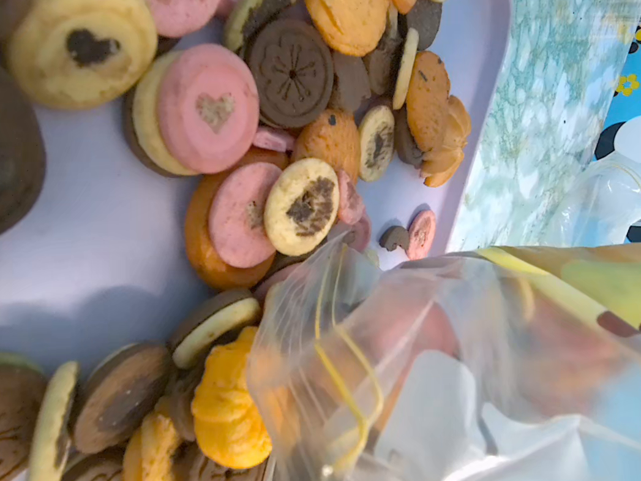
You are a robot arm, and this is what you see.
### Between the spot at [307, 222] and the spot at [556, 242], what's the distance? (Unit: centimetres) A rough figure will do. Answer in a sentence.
As the crow flies, the spot at [307, 222] to the spot at [556, 242] is 54 cm.

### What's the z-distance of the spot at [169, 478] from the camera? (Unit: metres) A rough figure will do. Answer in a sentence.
The spot at [169, 478] sits 0.12 m from the camera.

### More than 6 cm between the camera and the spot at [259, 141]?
Yes

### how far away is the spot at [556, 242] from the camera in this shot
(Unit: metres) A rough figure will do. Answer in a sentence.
The distance from the camera to the spot at [556, 242] is 0.57 m.

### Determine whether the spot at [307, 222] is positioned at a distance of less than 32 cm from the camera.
Yes

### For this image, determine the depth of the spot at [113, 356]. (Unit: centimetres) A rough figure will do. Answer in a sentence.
In camera coordinates, the spot at [113, 356] has a depth of 11 cm.

